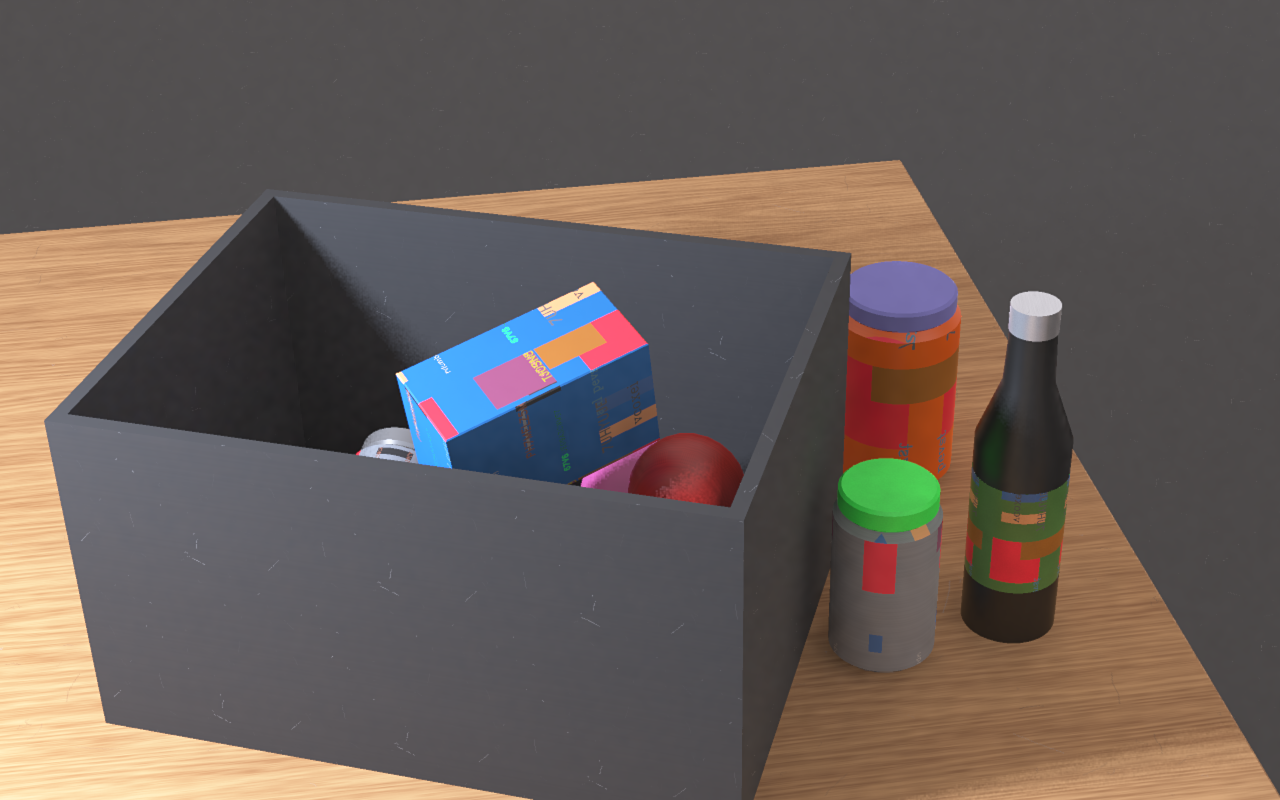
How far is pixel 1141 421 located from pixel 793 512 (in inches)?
72.13

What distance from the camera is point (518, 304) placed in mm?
1377

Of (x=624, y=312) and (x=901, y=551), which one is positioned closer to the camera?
(x=901, y=551)

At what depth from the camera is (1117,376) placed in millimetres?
3034

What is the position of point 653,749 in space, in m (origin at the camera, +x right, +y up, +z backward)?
(0.008, -0.196, -1.155)

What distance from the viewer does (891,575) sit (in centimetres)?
124.4

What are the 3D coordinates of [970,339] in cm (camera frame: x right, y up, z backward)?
(26.3, 4.8, -164.0)

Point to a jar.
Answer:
[901,365]

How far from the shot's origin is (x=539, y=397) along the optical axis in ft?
3.728

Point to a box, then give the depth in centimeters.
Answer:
(537, 394), 113.6 centimeters

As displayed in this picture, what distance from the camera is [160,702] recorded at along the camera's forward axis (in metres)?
1.243

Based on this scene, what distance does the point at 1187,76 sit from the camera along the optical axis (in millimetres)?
3964

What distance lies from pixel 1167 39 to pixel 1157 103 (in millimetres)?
322

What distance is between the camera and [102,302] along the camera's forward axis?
172.0 cm

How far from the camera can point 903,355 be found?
1.394 metres

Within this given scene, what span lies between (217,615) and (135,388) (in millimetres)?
148

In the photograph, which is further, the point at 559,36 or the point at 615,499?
the point at 559,36

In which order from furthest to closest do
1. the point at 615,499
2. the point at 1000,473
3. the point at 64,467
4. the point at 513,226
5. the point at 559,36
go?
the point at 559,36
the point at 513,226
the point at 1000,473
the point at 64,467
the point at 615,499

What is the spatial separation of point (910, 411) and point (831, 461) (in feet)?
0.370
